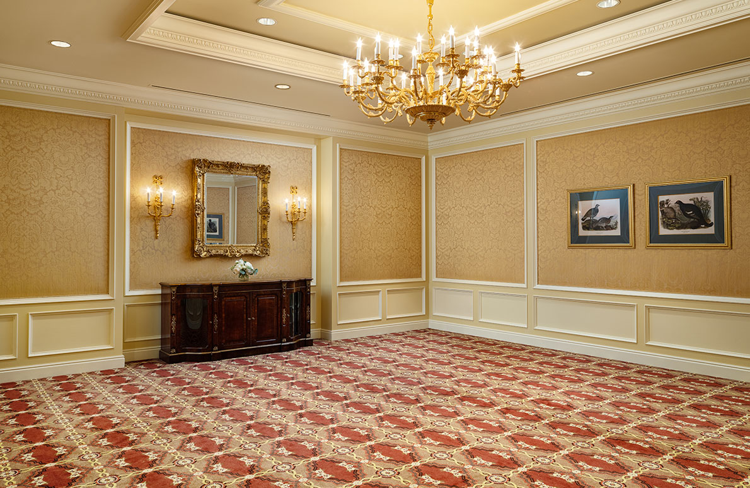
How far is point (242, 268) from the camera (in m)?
7.328
